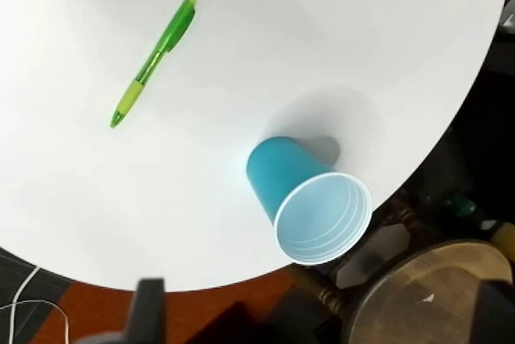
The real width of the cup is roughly 8.6 cm.
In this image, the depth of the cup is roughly 56.2 cm.
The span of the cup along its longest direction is 12.8 cm.
